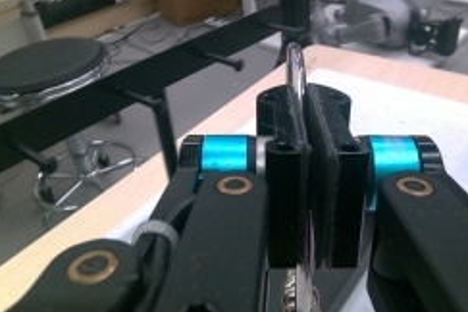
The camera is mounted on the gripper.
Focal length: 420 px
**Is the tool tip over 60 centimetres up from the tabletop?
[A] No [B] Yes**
A

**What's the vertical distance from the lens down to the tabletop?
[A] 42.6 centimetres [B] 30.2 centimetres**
B

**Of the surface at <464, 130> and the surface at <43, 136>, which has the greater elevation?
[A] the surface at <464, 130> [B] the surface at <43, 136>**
B

